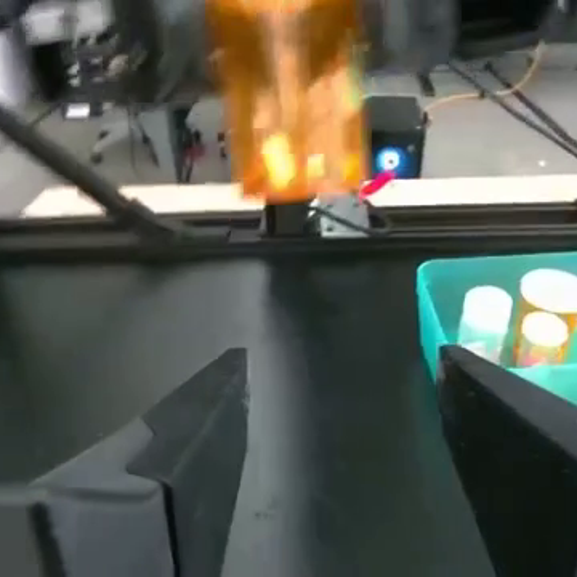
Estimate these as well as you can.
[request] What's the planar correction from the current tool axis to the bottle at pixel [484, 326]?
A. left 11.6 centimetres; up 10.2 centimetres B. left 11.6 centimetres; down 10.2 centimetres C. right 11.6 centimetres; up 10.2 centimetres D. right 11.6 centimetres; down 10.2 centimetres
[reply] D.
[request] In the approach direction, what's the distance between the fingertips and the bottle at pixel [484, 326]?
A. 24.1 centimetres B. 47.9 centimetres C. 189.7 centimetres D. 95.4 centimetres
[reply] A.
